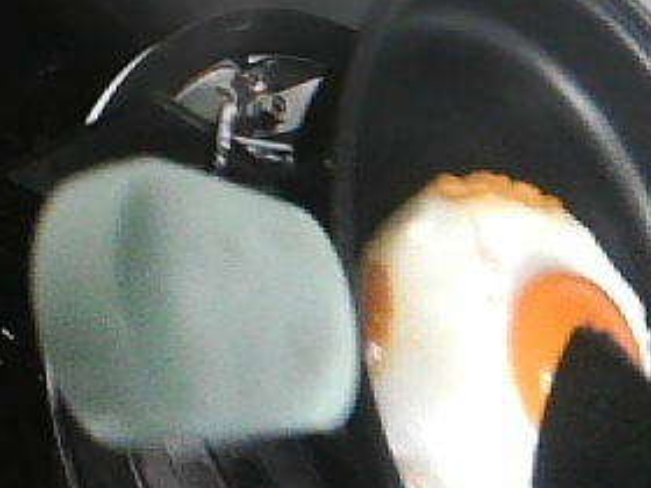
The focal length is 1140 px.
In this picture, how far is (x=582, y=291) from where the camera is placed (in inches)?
10.24

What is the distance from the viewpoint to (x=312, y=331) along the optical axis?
14.7cm

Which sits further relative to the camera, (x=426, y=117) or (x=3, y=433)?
(x=426, y=117)

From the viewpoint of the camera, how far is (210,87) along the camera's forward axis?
275 millimetres

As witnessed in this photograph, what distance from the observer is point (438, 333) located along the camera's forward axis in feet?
0.734

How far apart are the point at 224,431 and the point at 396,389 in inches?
3.63

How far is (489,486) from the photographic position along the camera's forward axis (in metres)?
0.227

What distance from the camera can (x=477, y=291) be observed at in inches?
9.25

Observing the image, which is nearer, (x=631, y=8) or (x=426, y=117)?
(x=426, y=117)

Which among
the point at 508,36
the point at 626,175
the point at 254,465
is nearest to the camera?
the point at 254,465

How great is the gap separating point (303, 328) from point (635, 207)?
0.188 m

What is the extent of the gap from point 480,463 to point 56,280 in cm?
13.2

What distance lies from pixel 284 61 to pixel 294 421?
0.565 ft

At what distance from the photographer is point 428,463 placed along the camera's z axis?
0.216 meters

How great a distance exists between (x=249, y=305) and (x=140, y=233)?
0.021 metres

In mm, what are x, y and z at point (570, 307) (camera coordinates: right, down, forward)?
(52, 13, 255)

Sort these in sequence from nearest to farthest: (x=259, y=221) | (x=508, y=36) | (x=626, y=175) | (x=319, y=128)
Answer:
(x=259, y=221) < (x=319, y=128) < (x=508, y=36) < (x=626, y=175)

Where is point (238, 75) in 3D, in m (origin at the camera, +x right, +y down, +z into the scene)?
(-0.022, -0.042, 0.284)

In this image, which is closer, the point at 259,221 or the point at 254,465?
the point at 259,221

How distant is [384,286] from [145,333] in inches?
4.30

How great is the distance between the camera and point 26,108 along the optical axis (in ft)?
0.817

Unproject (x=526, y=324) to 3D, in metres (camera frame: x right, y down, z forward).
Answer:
(0.041, 0.016, 0.246)

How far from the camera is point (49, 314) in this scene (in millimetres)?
113
